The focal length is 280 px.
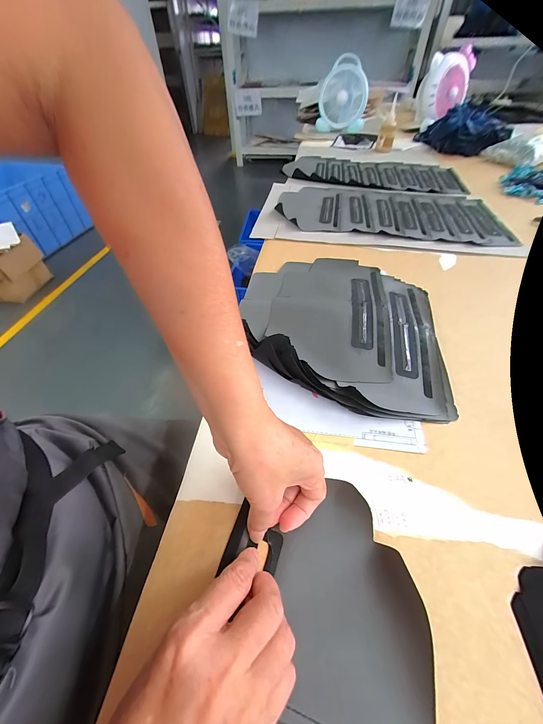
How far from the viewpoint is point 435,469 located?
0.938 feet

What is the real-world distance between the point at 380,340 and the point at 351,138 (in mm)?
1239

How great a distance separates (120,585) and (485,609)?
311 mm

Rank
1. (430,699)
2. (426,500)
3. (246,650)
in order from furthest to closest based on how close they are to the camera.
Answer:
(426,500)
(430,699)
(246,650)

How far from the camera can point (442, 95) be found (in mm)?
1106

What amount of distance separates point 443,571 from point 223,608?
183 millimetres

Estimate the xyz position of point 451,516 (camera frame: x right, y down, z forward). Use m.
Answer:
(0.166, 0.143, 0.258)

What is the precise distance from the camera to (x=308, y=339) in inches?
15.05

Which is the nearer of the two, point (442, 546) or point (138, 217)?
point (138, 217)

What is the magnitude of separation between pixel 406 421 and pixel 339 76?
1.545 m

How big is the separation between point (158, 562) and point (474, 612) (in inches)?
10.05

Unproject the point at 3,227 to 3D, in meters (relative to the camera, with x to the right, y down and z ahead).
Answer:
(-1.418, -0.712, 1.478)

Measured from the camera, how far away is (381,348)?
14.61 inches

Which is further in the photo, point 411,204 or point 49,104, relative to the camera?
point 411,204

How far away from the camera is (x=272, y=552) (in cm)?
23.8

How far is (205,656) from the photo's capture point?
15.3cm

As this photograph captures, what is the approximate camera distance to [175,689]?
0.145 metres

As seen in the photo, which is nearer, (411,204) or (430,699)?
(430,699)

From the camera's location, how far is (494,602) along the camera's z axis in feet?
0.716

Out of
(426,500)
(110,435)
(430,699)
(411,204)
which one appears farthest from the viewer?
(411,204)

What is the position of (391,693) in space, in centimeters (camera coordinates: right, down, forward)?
(7.9, 21.9, 18.5)

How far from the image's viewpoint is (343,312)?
0.409 metres

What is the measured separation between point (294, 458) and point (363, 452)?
5.06 inches
